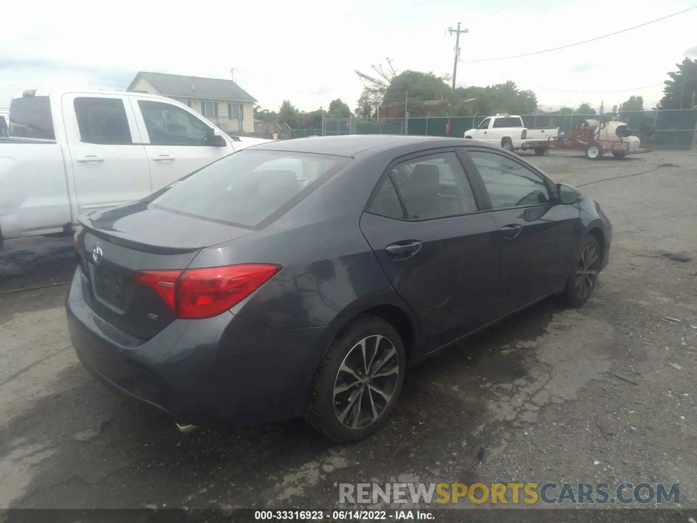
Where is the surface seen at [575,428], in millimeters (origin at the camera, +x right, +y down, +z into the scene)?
(1313, 966, 3012)

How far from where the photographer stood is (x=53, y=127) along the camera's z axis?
18.5 ft

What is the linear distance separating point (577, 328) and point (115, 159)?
16.8 ft

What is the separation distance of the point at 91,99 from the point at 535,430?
18.7 feet

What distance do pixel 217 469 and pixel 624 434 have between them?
226cm

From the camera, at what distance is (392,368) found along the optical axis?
9.71 ft

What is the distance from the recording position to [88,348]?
2.69 m

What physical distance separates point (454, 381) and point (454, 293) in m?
0.68

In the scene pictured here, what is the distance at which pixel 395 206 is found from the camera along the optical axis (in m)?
3.02

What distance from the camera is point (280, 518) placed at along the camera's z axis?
2.37 metres

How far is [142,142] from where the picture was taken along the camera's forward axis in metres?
6.25

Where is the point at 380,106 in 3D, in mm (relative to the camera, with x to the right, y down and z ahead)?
(2815, -13444, 45031)

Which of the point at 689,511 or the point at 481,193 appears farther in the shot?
the point at 481,193

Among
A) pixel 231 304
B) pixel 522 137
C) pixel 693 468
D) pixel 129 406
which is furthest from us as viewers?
pixel 522 137

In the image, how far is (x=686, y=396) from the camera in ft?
11.0

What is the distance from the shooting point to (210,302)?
2246 millimetres

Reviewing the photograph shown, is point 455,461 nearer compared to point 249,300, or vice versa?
point 249,300

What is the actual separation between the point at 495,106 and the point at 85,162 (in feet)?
135

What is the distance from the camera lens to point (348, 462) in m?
2.73

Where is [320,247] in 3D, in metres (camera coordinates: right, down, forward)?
(-0.14, -0.07, 2.53)

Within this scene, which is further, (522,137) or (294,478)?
(522,137)

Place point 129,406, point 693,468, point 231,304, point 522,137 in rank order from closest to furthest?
1. point 231,304
2. point 693,468
3. point 129,406
4. point 522,137

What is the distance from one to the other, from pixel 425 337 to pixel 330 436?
85 cm
